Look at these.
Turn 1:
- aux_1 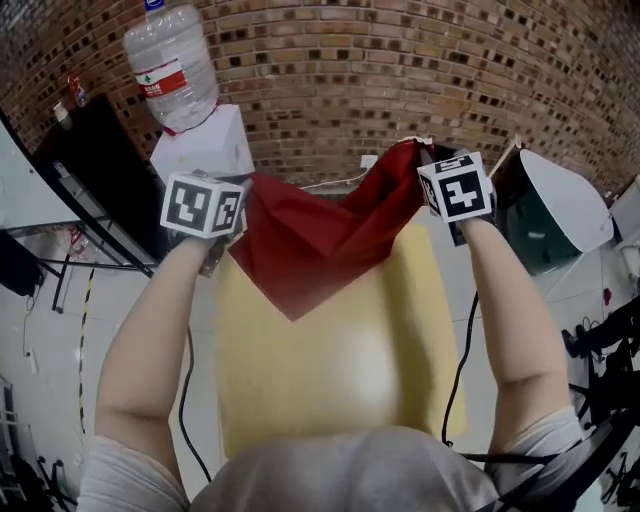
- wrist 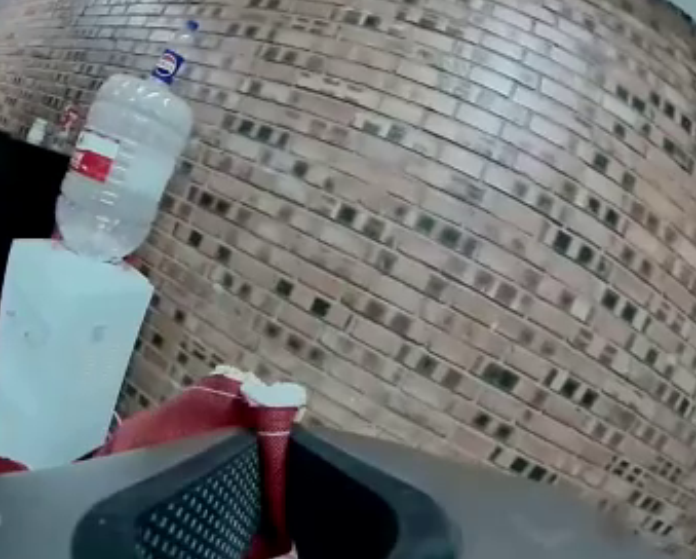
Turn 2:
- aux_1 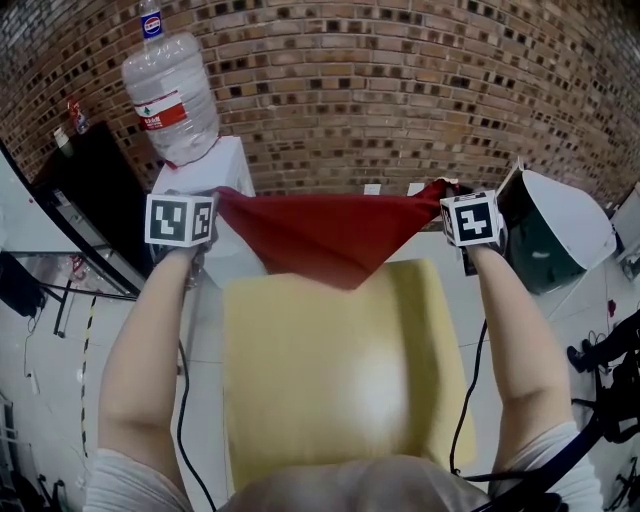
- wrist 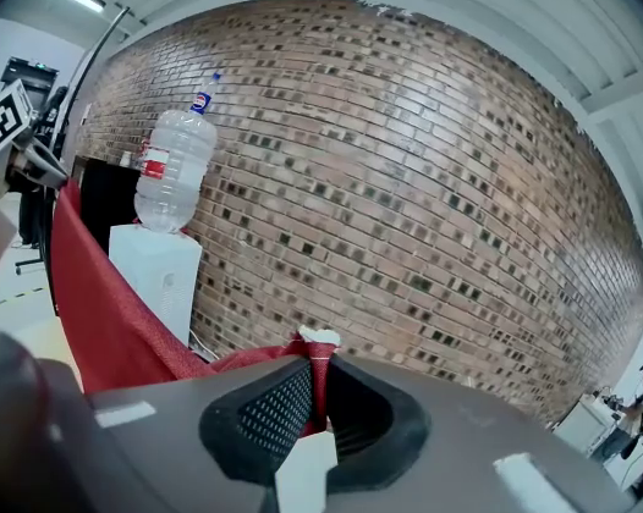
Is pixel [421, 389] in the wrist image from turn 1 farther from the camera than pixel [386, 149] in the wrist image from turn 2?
Yes

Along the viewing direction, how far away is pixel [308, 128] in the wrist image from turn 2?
693mm

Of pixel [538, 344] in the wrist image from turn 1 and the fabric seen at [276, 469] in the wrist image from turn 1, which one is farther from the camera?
Pixel [538, 344] in the wrist image from turn 1

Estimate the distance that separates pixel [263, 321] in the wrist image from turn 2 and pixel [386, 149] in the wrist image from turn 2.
941mm

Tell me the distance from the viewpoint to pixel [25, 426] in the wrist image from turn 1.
503mm

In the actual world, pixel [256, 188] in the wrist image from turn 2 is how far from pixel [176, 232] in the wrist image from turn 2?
381mm

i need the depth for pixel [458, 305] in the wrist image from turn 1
768mm

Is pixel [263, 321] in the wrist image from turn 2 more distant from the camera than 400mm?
Yes

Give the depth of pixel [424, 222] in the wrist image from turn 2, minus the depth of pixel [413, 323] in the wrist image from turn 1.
-108mm

